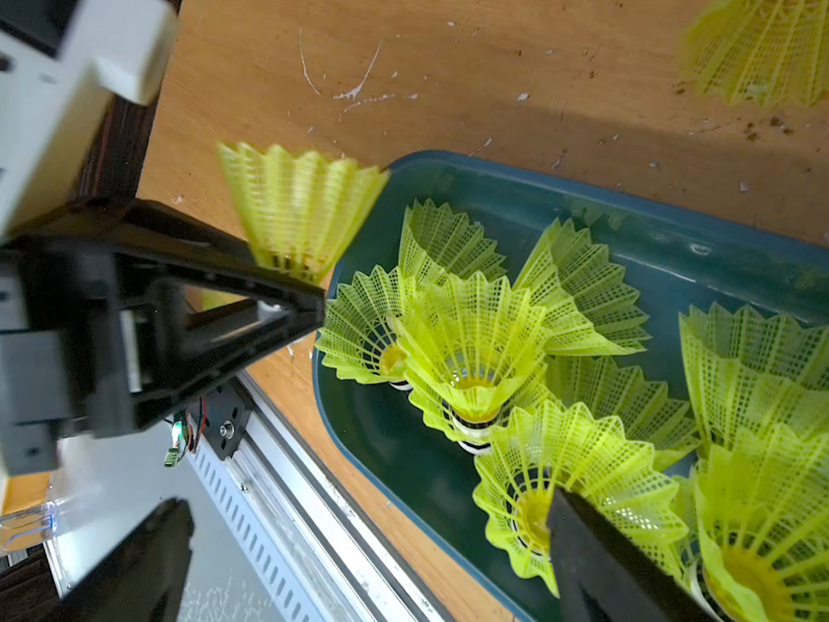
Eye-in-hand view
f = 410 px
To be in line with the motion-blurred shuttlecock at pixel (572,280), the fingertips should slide 0.104 m to the right.
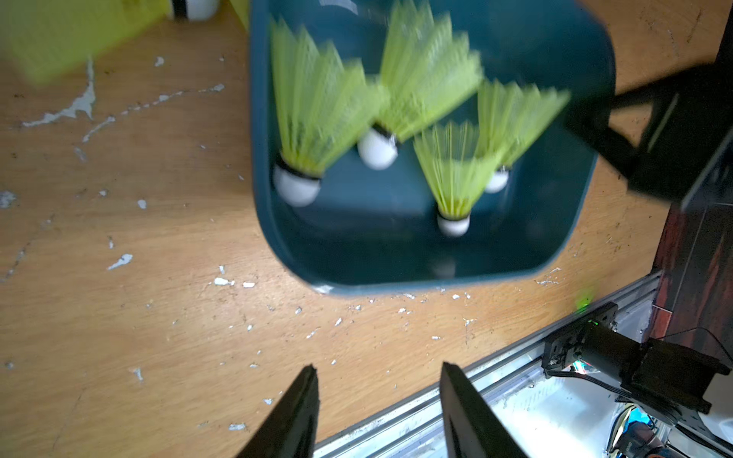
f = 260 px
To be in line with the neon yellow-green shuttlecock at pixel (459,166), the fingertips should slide 0.062 m to the right.
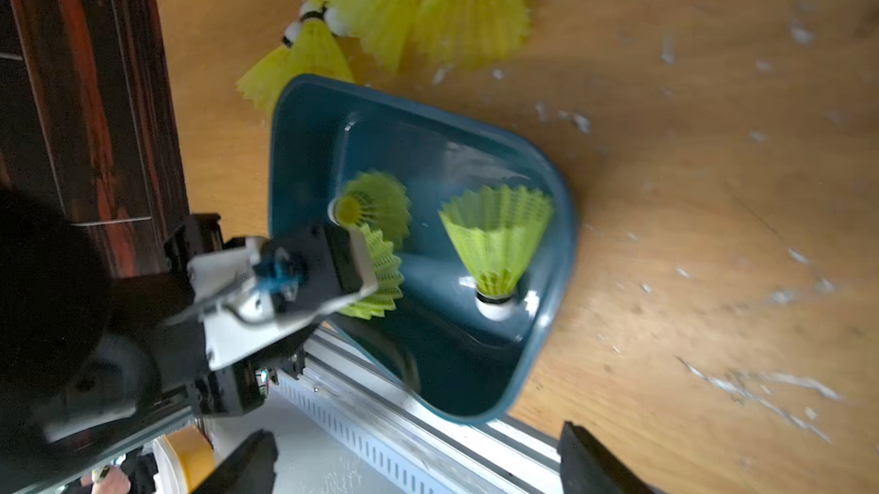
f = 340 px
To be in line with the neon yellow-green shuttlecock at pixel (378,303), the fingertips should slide 0.020 m to the left.
